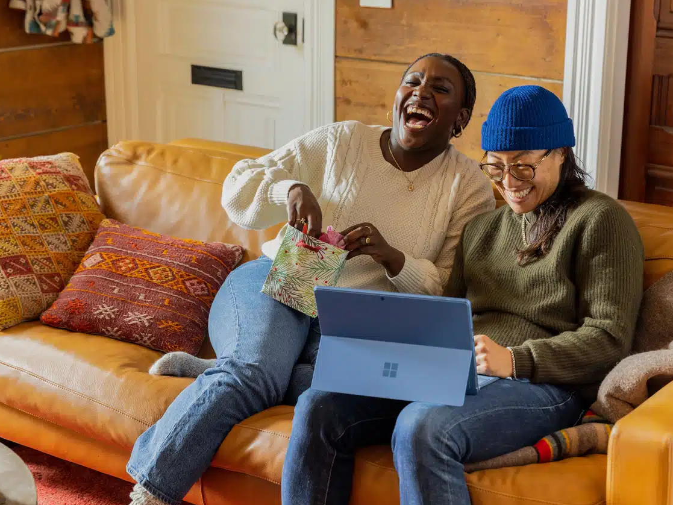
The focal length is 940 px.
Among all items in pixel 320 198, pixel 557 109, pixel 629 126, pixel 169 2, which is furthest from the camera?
pixel 169 2

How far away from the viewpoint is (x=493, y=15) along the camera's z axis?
3187 mm

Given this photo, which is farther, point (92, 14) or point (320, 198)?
point (92, 14)

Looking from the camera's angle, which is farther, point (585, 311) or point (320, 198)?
point (320, 198)

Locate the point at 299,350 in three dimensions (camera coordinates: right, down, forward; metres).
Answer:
(-0.08, 0.22, 2.08)

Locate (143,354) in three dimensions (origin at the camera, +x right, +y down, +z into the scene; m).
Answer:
(-0.46, 0.24, 2.23)

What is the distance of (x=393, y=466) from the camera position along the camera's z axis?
5.66 feet

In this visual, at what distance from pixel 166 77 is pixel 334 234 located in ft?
7.92

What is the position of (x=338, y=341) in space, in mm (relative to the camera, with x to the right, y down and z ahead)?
(4, 164, 1726)

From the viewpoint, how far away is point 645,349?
6.13 ft

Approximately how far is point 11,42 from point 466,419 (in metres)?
3.11

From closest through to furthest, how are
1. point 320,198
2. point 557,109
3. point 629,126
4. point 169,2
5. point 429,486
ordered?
point 429,486
point 557,109
point 320,198
point 629,126
point 169,2

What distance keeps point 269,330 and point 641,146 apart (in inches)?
63.2

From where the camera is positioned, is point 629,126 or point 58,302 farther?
point 629,126

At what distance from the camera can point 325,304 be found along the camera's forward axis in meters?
1.66

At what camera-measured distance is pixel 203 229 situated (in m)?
2.53

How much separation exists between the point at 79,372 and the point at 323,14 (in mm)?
1948

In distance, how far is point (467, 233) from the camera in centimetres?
205

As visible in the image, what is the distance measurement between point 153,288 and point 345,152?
59 cm

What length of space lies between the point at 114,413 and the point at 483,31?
1.91 meters

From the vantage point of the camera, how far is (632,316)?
179cm

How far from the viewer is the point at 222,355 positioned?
2.01 m

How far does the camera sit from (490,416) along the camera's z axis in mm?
1670
